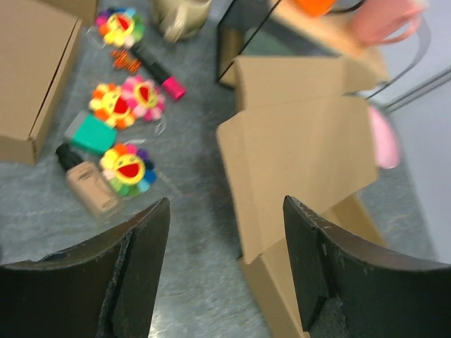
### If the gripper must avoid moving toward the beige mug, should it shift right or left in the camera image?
right

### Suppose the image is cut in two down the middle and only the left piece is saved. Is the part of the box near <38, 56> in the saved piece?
yes

